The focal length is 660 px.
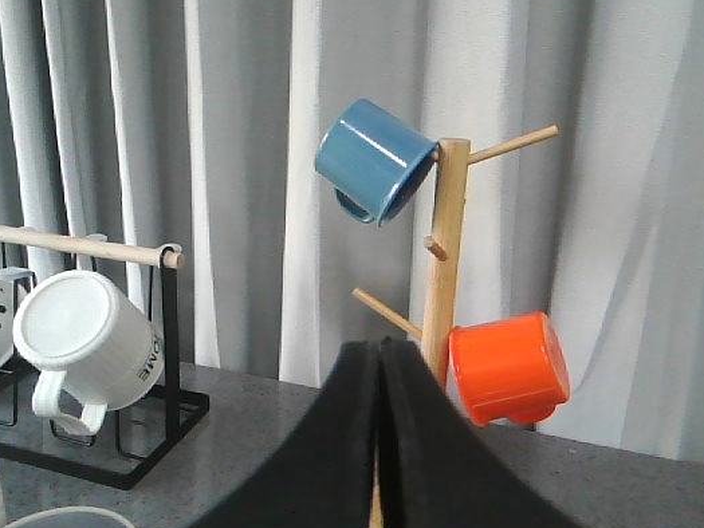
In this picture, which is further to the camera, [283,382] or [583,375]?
[283,382]

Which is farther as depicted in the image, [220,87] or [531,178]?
[220,87]

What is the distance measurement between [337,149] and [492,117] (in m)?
0.18

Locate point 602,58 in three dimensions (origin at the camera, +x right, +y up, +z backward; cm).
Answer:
(20.4, 16.8, -52.7)

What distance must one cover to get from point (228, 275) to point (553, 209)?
344mm

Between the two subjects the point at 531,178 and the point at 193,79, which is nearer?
the point at 531,178

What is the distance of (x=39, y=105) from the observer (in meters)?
0.72

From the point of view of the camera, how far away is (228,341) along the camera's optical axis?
2.428 ft

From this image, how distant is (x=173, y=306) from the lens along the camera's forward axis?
57.0cm

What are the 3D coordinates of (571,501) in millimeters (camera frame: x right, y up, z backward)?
(179, -193, -545)

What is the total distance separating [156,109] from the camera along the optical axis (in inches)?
27.28

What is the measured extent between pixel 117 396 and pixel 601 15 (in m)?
0.49

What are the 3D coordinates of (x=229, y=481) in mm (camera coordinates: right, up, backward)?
(-99, -178, -558)

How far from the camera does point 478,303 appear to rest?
625mm

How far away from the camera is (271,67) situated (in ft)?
2.16

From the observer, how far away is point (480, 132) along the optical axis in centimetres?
58.2

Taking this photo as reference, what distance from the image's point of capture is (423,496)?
6.9 cm

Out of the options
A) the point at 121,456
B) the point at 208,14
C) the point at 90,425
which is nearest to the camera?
the point at 90,425

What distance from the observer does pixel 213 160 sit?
2.197 feet

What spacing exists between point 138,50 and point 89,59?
70 millimetres

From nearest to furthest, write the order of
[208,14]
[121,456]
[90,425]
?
[90,425] → [121,456] → [208,14]

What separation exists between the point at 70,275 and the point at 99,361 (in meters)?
0.07

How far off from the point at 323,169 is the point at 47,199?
1.387 feet
